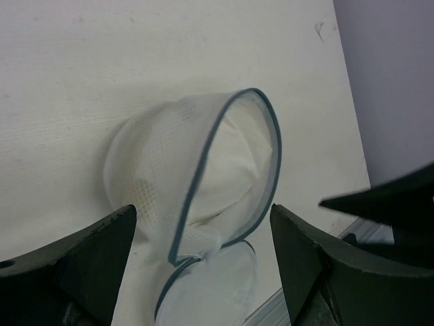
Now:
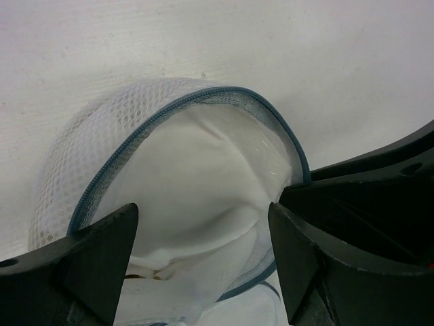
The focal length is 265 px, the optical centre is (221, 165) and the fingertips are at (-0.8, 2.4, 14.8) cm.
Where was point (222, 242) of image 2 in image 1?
[230, 202]
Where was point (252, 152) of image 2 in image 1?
[251, 139]
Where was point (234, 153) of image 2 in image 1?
[242, 139]
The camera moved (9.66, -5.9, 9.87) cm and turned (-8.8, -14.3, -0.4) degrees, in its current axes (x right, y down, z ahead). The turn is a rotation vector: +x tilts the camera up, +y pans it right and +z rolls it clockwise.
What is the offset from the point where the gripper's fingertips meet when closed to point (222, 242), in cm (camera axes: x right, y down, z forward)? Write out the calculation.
Same point in image 1: (230, 202)
Lens distortion: small
Without the rotation = (230, 202) rotated by (8.8, 14.3, 0.4) degrees = (298, 162)
Disparity in y = 162 - 242 = -80 px
Pixels from centre = 162 - 165 = -3 px
Depth = (focal length · move down - pixels from centre · move ahead) / disparity = (265 · (-5.9) - (-3) · 9.87) / (-80) = (-1563.5 - (-29.61)) / (-80) = -1533.89 / (-80) = 19.2 cm
Right of the camera = (x - centre x) · depth / focal length = (222 - 221) · 19.2 / 265 = 0.1 cm
Down from the camera = (y - centre y) · depth / focal length = (242 - 165) · 19.2 / 265 = 5.6 cm
From the fingertips = (right, down, depth) - fingertips = (0.1, 5.6, 19.2) - (-0.8, 2.4, 14.8) = (0.9, 3.2, 4.4) cm
If I closed now, would that point be between the fingertips? no
